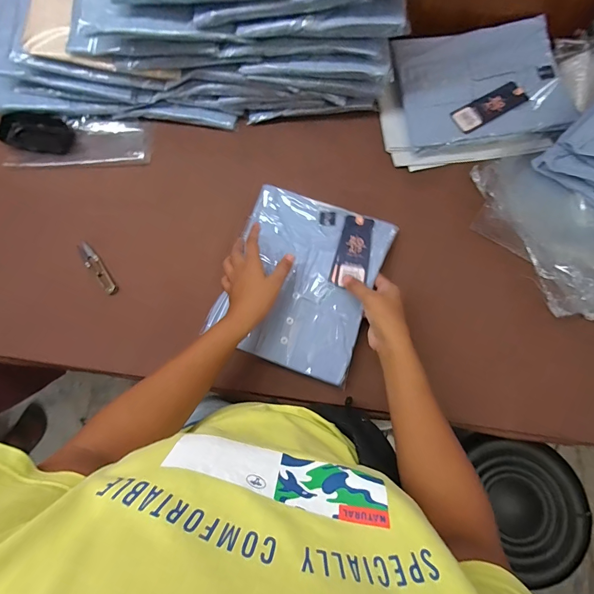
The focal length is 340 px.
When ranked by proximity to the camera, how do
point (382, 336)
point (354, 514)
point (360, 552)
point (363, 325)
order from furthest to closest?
1. point (363, 325)
2. point (382, 336)
3. point (354, 514)
4. point (360, 552)

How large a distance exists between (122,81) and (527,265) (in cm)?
68.3

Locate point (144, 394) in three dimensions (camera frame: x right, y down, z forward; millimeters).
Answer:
(-163, 105, 370)

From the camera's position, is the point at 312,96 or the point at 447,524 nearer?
the point at 447,524

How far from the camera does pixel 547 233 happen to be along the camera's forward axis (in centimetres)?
52.7

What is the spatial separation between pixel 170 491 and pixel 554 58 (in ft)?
2.64

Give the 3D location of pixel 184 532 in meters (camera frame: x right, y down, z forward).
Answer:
(-0.060, 0.126, 0.183)

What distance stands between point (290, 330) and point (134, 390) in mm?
212

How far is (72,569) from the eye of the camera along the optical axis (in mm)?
154

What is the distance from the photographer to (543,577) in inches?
30.00

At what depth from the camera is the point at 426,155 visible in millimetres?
553

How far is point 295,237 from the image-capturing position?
0.53 metres

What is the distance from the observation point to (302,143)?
0.59 metres

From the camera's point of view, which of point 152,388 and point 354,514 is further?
point 152,388

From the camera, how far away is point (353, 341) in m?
0.49

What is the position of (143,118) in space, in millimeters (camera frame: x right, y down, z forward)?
(-262, -305, 590)

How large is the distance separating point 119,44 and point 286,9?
240mm

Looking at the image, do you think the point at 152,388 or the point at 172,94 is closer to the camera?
the point at 152,388

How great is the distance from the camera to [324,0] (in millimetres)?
406

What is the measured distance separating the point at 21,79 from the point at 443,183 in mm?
702

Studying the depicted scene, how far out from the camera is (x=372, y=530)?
217mm

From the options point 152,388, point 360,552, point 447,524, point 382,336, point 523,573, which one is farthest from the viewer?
point 523,573

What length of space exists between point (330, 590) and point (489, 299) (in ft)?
1.59
